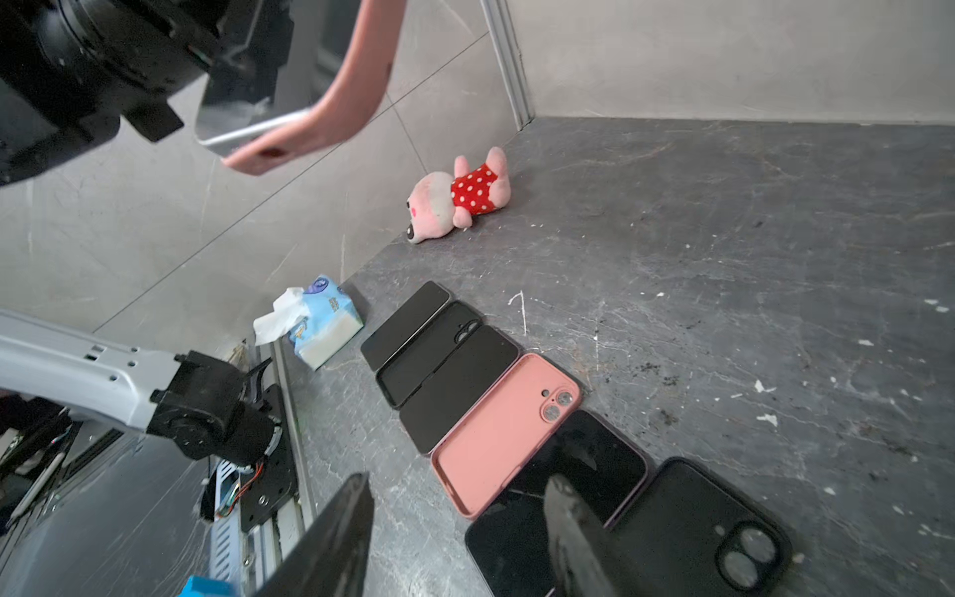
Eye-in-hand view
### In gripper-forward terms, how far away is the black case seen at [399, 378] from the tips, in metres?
0.278 m

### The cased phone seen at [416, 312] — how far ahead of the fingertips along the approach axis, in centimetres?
37.2 cm

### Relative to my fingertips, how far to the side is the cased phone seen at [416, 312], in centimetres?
6.9 cm left

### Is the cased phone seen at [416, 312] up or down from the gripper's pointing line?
down

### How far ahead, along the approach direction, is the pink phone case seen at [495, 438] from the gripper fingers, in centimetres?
17.0 cm

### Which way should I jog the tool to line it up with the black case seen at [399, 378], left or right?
left

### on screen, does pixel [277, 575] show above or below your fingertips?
below

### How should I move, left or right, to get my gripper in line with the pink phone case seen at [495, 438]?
right

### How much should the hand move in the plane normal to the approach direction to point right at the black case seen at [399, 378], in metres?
0.081 m left, then 0.188 m down

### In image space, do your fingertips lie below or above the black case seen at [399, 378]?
below

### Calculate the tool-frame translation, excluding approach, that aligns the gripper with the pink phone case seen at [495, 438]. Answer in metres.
0.032 m right, then 0.168 m down

